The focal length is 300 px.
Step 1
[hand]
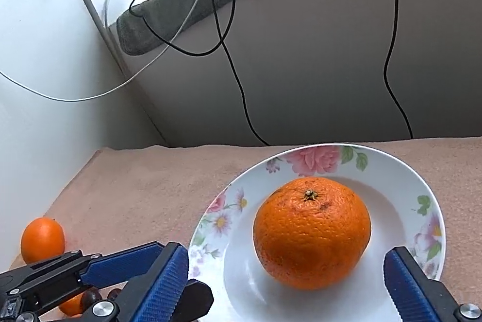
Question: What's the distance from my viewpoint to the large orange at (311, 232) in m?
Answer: 0.161 m

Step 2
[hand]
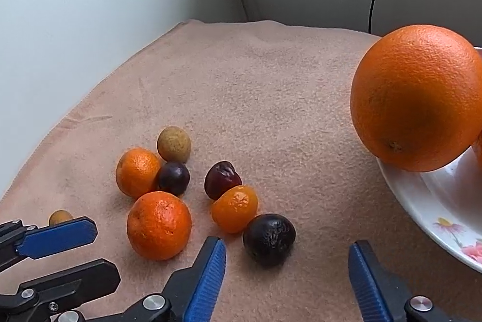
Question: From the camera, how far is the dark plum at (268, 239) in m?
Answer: 0.144 m

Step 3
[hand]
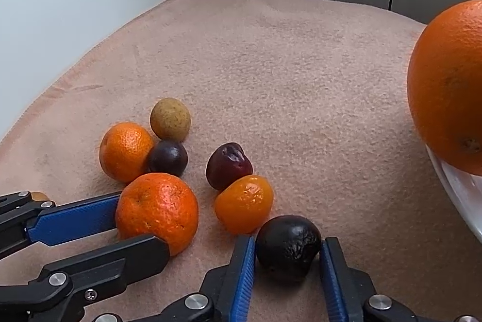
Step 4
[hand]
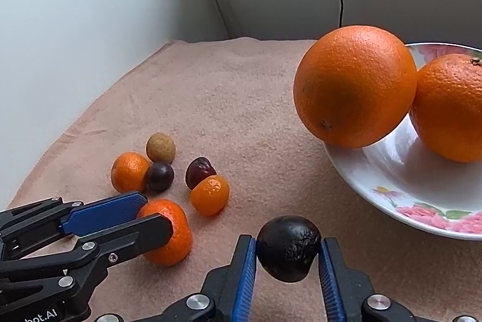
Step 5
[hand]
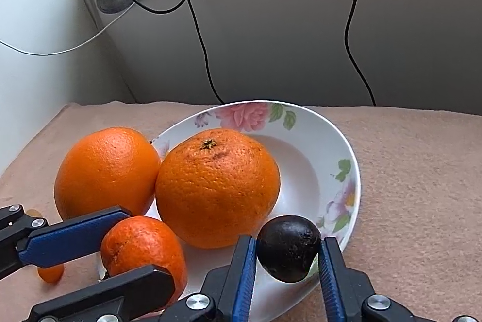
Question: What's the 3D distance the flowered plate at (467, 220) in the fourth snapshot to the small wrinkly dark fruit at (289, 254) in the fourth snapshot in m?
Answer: 0.088 m

